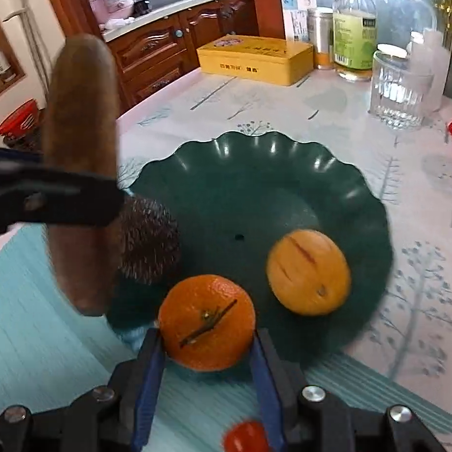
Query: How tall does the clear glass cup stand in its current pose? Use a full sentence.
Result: In this pose, the height of the clear glass cup is 8.0 centimetres.
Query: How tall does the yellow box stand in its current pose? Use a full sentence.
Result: The yellow box stands 4.9 centimetres high.
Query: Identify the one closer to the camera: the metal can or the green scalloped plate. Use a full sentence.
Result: Between the metal can and the green scalloped plate, the one closer to the camera is the green scalloped plate.
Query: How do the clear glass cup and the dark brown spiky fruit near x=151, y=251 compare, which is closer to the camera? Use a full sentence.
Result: Depth-wise, of the clear glass cup and the dark brown spiky fruit near x=151, y=251, the nearer is the dark brown spiky fruit.
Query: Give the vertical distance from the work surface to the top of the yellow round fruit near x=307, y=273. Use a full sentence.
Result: The top of the yellow round fruit near x=307, y=273 is 5.7 centimetres above the work surface.
